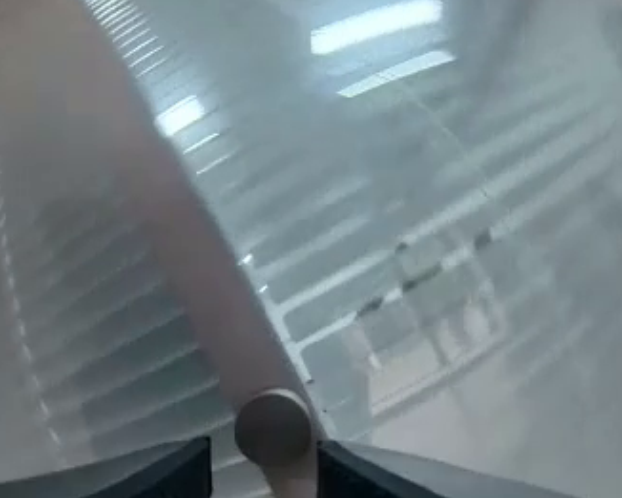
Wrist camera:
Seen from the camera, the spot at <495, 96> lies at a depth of 7.2 inches.
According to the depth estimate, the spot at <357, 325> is 5.7 inches from the camera.
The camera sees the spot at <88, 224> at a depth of 6.2 inches.
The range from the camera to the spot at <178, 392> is 5.1 inches.
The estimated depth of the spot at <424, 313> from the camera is 5.8 inches.
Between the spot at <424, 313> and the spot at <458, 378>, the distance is 1.6 inches.
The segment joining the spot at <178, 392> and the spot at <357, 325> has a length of 4.0 inches.
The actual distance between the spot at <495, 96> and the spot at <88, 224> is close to 11.3 inches.
